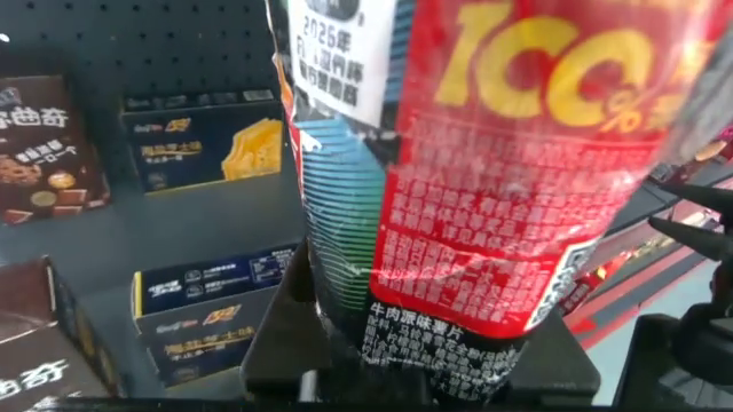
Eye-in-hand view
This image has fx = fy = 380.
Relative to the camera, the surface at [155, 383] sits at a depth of 28.0 centimeters.
